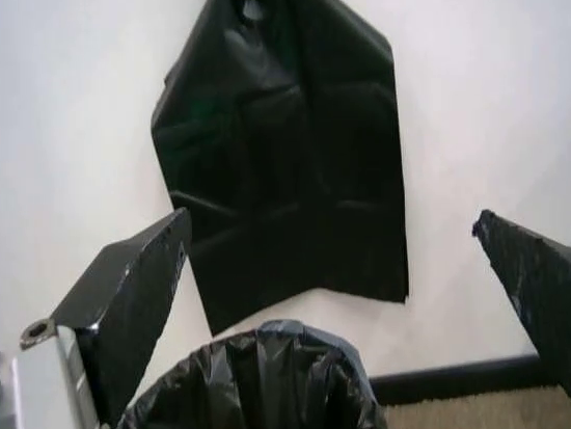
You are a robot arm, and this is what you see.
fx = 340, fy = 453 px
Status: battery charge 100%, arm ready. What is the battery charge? 100%
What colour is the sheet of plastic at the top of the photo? The plastic is black.
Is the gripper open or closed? The gripper is open.
Point (409, 387) vs point (210, 78), which is nearer the lens? Point (210, 78).
Which object lies further away from the lens, point (322, 315) or the gathered bag located at (253, 392)? Point (322, 315).
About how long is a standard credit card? A standard credit card is about 8.6 centimetres long.
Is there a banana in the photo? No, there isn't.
